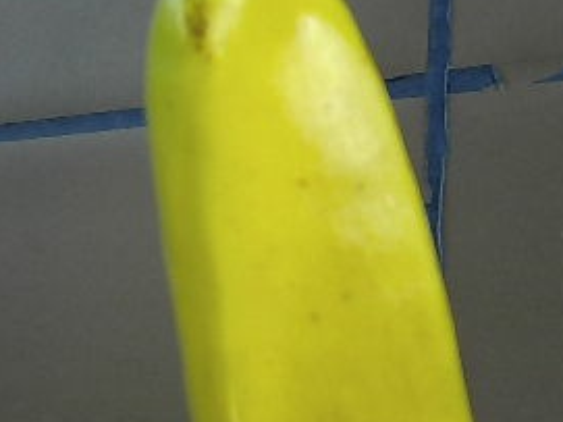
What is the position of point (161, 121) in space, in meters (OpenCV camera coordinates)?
(-0.016, -0.012, 0.130)

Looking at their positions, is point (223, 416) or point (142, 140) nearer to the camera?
point (223, 416)

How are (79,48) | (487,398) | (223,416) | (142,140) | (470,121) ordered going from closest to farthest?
(223,416), (487,398), (470,121), (142,140), (79,48)

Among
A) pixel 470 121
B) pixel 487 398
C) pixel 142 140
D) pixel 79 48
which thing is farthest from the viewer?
pixel 79 48

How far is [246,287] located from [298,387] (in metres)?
0.014

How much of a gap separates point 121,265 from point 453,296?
0.164m

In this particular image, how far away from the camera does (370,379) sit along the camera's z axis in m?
0.120

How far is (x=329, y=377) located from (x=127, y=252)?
338 millimetres

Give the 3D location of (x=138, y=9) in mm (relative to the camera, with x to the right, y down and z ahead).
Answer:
(-72, -101, 475)

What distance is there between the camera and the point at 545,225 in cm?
34.6

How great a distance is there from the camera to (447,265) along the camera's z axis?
1.190 feet

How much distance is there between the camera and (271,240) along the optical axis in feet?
0.397

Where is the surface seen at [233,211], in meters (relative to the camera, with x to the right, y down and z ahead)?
(-0.006, 0.000, 0.122)

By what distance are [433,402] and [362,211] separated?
25 mm

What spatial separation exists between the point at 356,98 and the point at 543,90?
0.801 ft

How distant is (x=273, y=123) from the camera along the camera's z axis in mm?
124

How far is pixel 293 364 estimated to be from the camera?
0.118 m

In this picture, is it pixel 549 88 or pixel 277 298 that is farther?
pixel 549 88

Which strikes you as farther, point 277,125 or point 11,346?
point 11,346

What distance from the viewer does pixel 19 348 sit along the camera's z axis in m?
0.473

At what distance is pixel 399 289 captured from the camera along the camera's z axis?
0.405 ft

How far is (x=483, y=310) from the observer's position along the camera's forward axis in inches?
13.87
